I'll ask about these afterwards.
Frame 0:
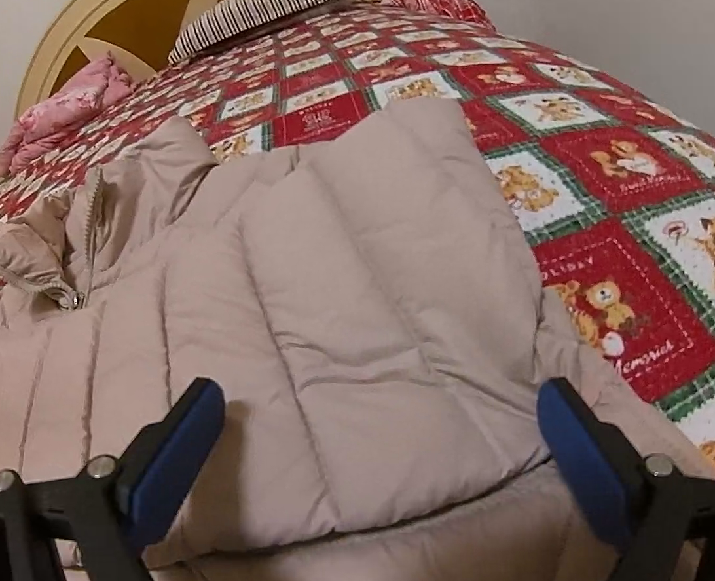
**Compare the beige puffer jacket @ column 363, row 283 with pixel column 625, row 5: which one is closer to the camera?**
beige puffer jacket @ column 363, row 283

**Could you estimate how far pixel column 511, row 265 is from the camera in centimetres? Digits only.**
13.5

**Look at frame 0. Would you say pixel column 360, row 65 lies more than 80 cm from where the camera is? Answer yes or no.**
No

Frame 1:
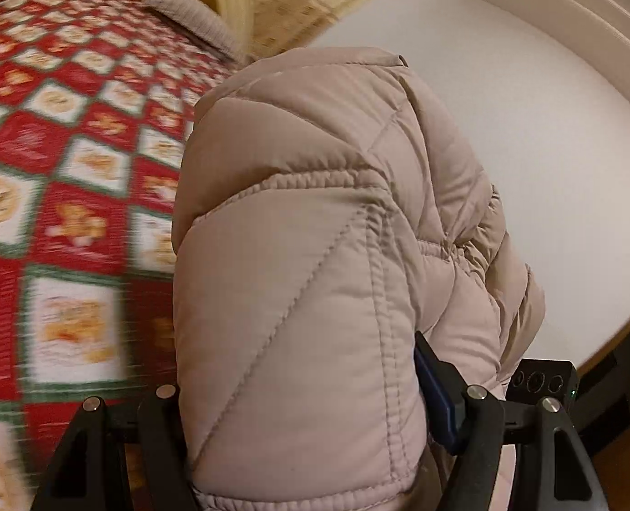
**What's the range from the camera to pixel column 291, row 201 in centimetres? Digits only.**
7.8

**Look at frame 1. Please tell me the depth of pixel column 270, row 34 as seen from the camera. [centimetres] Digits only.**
126.8

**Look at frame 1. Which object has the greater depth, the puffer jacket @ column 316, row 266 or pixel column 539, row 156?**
pixel column 539, row 156

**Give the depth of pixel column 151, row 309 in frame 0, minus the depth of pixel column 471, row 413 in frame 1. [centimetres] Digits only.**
11.5

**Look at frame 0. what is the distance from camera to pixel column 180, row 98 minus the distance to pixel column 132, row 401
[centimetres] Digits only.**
49.9

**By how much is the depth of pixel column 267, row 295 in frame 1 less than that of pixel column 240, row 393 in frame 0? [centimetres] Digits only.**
6.4

